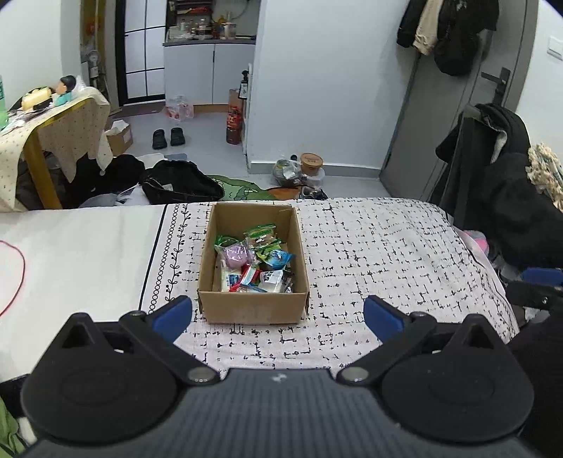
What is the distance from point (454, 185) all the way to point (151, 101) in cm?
312.7

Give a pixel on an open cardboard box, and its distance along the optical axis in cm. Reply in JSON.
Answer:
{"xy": [252, 310], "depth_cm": 36.8}

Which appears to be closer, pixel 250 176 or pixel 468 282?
pixel 468 282

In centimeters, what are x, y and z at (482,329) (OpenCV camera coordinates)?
(7.3, 3.4, 6.8)

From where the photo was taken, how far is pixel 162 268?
0.468 meters

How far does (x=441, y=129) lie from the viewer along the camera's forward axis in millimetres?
1120

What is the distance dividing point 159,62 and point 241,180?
2082mm

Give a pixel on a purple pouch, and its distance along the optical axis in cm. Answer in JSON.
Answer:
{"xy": [235, 257], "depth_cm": 43.2}

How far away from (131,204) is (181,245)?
0.727m

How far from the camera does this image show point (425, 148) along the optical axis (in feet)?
4.170

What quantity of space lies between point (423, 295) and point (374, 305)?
447 millimetres

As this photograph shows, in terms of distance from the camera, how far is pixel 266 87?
1.273 meters

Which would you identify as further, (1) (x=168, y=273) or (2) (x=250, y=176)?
(2) (x=250, y=176)

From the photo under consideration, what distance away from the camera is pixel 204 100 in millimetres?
2291

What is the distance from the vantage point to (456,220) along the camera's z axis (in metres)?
0.617

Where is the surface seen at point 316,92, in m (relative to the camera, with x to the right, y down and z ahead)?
(0.213, -0.806, 1.315)

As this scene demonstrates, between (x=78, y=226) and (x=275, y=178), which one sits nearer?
(x=78, y=226)

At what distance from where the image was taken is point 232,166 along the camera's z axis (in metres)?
1.649

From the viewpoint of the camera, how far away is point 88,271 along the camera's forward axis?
17.02 inches
